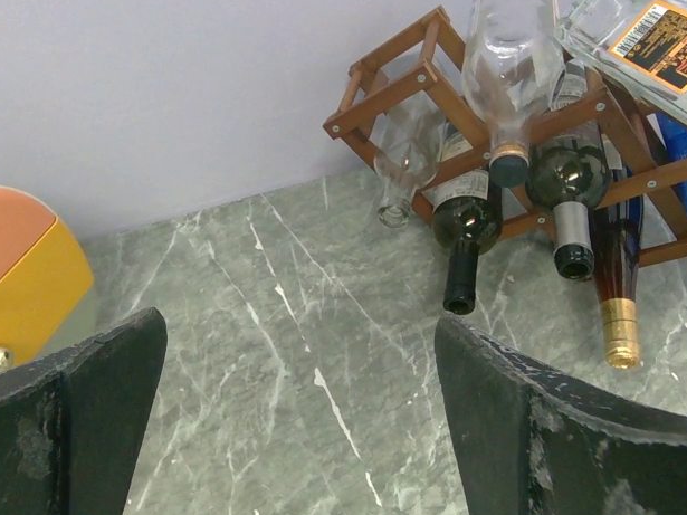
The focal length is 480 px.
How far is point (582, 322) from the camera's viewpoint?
1.795 feet

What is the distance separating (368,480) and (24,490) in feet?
1.283

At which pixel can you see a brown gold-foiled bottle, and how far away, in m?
(618,272), 0.493 m

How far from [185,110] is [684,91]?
46.0 centimetres

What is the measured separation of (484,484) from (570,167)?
1.353 feet

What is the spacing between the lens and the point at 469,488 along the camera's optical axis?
0.379 ft

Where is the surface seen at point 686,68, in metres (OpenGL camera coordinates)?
(0.235, 0.129, -0.341)

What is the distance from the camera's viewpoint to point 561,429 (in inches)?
2.87

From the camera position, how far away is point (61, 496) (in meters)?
0.086

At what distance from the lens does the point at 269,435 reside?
0.446m

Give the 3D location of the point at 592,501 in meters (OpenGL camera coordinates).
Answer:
(0.033, -0.033, -0.065)

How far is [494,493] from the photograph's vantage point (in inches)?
3.92

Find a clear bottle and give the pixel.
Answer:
(509,58)

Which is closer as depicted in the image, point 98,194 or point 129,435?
point 129,435

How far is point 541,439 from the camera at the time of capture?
79mm

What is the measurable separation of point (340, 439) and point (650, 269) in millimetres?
436

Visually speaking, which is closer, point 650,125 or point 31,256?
point 31,256

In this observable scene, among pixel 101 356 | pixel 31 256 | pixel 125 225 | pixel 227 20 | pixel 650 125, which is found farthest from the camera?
pixel 125 225

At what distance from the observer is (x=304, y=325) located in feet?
1.725
